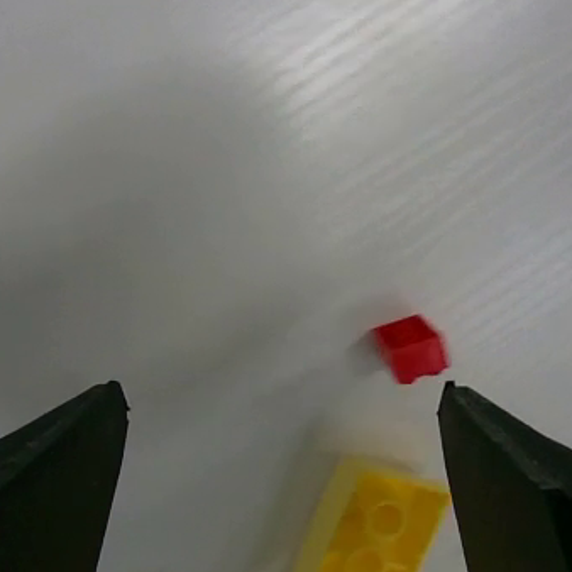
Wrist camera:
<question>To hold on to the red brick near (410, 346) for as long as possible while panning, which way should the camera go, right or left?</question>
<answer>right</answer>
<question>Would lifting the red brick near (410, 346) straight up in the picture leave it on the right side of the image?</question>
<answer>yes</answer>
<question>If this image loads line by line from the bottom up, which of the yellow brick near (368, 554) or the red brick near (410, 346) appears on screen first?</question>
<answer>the yellow brick</answer>
